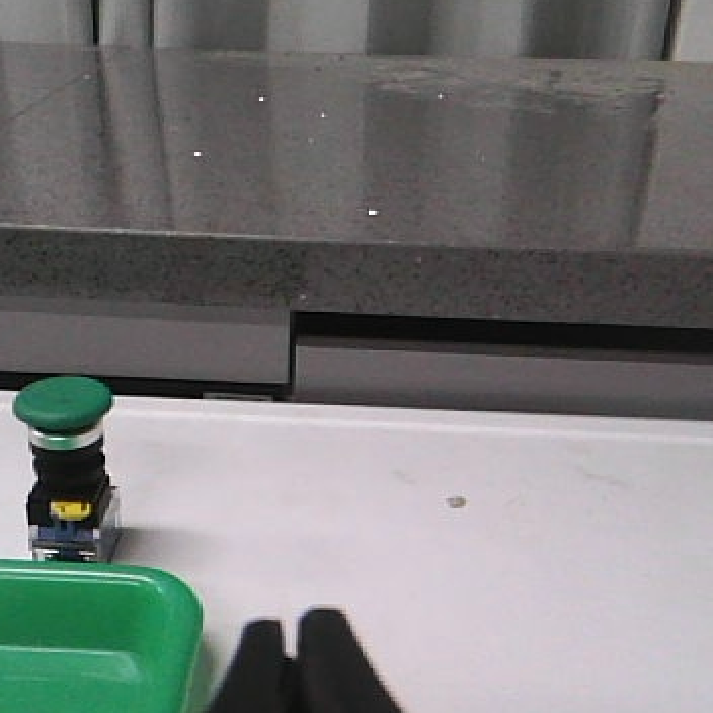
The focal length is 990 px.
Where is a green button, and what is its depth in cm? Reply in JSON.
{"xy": [59, 406], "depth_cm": 38.5}
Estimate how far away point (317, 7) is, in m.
0.969
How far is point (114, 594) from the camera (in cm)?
37.0
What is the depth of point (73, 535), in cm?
39.6
